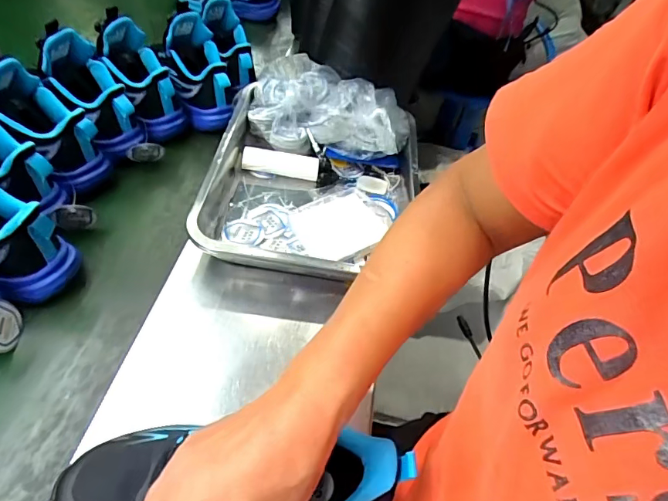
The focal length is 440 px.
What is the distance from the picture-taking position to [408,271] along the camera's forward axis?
28.2 cm

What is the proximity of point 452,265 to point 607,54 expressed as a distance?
0.143m

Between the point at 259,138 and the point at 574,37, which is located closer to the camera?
the point at 259,138

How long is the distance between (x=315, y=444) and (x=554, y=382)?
11.7 cm

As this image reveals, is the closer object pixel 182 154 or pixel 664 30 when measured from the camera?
pixel 664 30

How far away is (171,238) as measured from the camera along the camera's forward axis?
563 mm

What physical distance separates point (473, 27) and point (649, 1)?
37.84 inches

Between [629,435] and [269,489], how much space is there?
0.153m

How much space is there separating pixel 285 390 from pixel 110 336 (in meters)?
0.293

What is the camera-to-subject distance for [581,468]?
0.167 m

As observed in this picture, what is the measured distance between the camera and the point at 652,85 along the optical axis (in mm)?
181

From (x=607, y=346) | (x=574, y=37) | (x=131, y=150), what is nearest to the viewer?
(x=607, y=346)

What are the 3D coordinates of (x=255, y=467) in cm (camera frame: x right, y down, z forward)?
(-3.8, 10.4, 21.3)

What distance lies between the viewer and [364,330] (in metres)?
0.255

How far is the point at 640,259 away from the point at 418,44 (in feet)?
2.198

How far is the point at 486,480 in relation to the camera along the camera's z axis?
0.219m

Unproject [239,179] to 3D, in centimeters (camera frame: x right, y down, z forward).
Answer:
(-13.4, -10.0, 62.0)

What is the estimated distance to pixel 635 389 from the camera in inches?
6.10

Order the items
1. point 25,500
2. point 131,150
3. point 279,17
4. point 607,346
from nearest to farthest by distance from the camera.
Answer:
point 607,346 → point 25,500 → point 131,150 → point 279,17

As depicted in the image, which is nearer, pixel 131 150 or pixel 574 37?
pixel 131 150

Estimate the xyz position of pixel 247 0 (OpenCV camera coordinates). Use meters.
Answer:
(-0.208, -0.601, 1.057)

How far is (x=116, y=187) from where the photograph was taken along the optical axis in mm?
603

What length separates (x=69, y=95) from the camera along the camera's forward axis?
579mm
